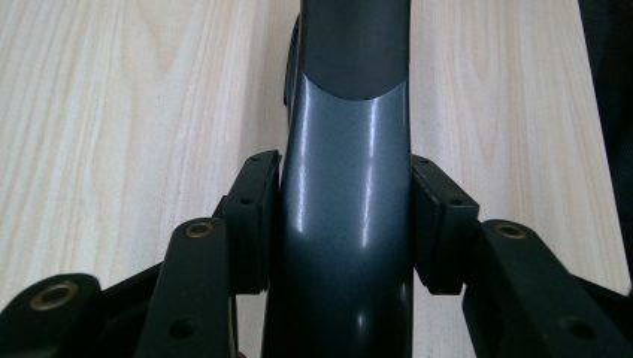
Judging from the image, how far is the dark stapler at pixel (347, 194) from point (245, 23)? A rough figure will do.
0.15m

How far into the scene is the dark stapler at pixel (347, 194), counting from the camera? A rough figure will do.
0.09m

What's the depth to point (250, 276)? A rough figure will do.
0.08m

